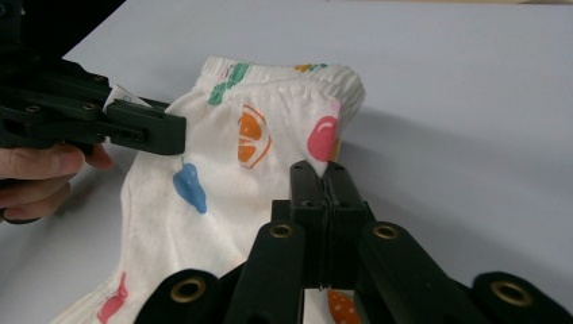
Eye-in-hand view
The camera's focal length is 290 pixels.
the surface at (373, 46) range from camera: 20 centimetres
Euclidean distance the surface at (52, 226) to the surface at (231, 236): 18 centimetres
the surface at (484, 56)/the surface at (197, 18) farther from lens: the surface at (197, 18)
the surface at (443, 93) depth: 16 centimetres
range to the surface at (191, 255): 15 centimetres
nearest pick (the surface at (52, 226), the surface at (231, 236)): the surface at (231, 236)
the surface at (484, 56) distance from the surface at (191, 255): 19 centimetres
